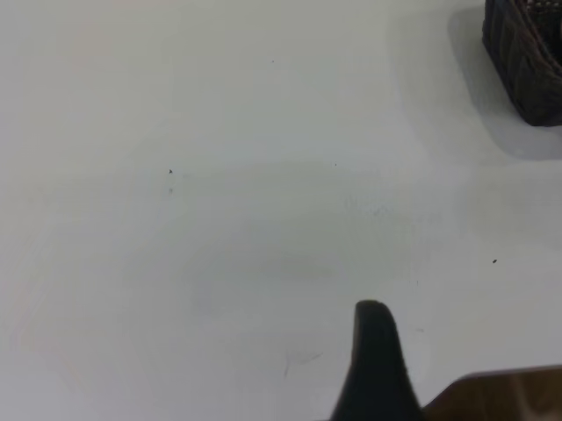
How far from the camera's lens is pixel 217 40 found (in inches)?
22.47

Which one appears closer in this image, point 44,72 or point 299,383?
point 299,383

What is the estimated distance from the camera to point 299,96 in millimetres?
536

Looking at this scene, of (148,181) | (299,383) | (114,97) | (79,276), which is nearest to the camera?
(299,383)

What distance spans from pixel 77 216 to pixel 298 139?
21.1 cm

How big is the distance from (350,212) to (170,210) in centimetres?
16.0

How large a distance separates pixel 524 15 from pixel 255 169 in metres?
0.266

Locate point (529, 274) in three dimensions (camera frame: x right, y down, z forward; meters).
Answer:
(0.200, 0.048, 0.449)

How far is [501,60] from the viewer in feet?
1.708

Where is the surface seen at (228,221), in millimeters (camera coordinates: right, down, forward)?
(-51, 4, 473)

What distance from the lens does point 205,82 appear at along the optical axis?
54.6 centimetres

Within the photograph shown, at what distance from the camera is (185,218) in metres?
0.475

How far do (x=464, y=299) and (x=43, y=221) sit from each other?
1.195 feet

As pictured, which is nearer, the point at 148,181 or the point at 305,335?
the point at 305,335

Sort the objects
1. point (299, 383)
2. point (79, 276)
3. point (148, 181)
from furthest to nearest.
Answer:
point (148, 181)
point (79, 276)
point (299, 383)

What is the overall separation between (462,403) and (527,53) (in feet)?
0.953

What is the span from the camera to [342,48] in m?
0.565

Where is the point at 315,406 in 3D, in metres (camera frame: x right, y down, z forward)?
(0.021, 0.142, 0.404)

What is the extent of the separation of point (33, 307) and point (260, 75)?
302mm

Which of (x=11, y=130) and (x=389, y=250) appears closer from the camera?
(x=389, y=250)

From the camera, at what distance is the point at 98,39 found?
57.2 centimetres

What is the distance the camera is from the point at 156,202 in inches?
19.00

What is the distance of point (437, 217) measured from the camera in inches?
18.65
